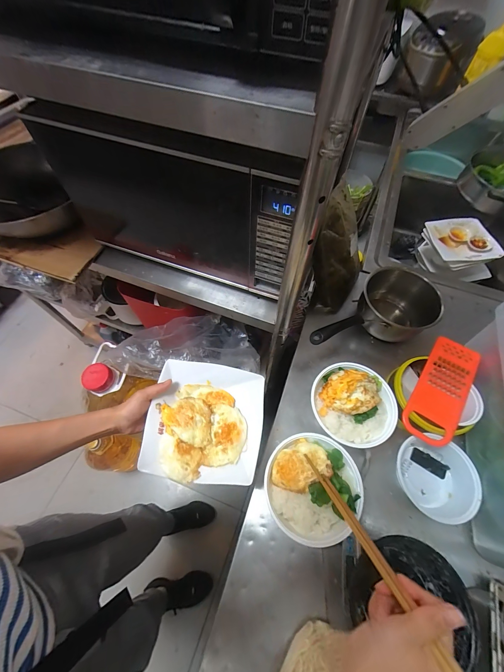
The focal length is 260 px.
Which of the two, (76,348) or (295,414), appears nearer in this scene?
(295,414)

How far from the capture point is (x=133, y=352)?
501 mm

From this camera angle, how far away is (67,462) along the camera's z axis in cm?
126.3

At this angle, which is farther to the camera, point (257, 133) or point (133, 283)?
point (133, 283)

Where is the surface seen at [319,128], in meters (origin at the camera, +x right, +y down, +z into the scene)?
(0.064, -0.199, 0.252)

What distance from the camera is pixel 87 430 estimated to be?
0.426m

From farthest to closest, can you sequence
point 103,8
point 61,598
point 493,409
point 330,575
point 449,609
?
point 493,409
point 330,575
point 61,598
point 103,8
point 449,609

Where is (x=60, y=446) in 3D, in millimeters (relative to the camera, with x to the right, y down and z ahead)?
(-300, 172, 411)

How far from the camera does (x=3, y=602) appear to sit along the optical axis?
0.770 ft

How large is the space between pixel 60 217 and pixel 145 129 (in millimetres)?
413

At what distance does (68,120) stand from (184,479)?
0.574m

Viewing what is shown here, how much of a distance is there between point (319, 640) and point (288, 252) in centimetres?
58.4

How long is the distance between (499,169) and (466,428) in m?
1.240

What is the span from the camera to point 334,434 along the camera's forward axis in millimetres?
513

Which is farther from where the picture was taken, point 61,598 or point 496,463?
point 496,463

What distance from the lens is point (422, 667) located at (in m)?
0.243

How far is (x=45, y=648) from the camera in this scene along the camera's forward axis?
1.035 feet

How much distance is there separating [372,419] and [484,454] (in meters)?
0.232

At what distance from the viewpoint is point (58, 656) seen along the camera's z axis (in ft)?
1.072

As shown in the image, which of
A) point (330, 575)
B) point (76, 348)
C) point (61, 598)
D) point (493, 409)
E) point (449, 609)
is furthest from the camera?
point (76, 348)

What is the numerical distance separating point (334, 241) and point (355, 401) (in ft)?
1.163

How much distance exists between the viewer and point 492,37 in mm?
1281

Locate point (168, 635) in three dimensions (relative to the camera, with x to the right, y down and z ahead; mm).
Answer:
(-305, 1094, 962)
